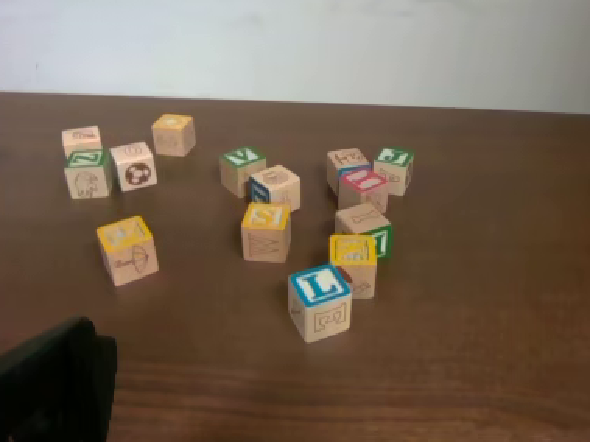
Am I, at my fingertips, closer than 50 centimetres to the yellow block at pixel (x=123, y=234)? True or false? true
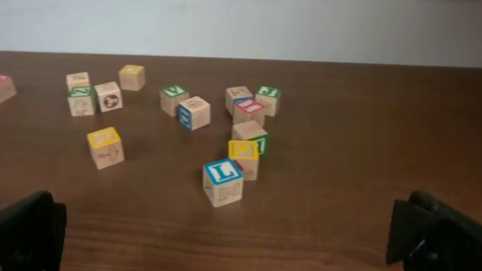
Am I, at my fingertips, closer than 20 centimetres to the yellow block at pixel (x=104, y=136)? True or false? false
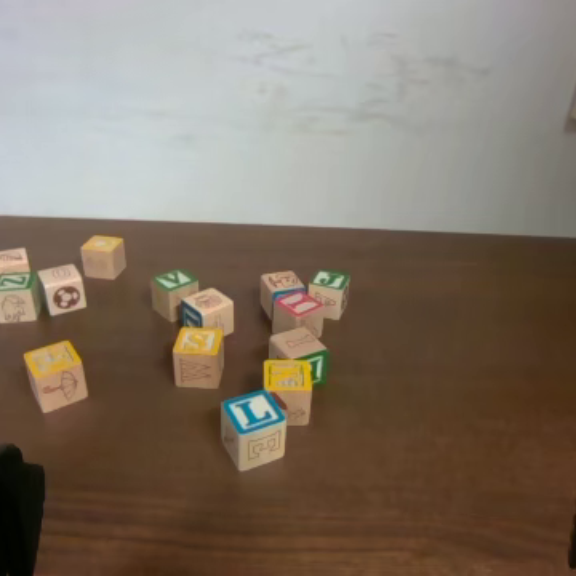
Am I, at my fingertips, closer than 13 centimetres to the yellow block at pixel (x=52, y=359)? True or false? false
